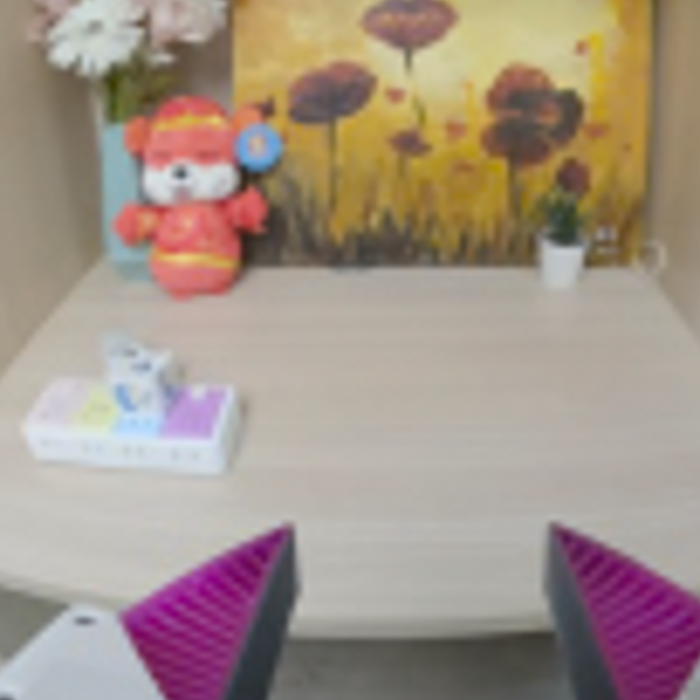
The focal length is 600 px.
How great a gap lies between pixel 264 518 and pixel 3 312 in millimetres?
408

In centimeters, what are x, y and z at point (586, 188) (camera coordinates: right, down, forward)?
(28.2, -19.2, 66.3)

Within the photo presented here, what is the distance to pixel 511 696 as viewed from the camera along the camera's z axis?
0.970 m

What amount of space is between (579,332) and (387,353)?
0.202 meters

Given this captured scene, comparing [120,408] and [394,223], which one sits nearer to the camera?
[120,408]

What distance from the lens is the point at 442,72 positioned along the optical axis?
0.629 m

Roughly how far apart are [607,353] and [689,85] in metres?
0.307

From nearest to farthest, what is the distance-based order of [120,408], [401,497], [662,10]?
[401,497] < [120,408] < [662,10]

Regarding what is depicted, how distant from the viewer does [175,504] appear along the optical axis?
438 millimetres

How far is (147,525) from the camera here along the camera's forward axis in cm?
42.2

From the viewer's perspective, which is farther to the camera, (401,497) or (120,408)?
(120,408)

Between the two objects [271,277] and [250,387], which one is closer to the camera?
[250,387]

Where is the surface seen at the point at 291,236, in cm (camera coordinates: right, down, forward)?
(-7.3, -13.8, 72.7)

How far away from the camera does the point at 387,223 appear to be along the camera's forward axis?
709 millimetres

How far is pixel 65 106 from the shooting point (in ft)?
2.221

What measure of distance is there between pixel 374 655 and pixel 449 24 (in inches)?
42.91

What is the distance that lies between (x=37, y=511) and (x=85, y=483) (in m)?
0.050

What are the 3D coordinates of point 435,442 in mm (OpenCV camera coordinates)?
(68, 75, 480)

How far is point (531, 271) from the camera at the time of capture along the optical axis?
712 mm

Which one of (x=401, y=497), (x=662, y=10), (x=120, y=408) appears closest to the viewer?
(x=401, y=497)

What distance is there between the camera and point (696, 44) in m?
0.488

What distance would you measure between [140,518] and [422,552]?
21.1 centimetres

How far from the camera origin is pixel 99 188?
0.797 meters
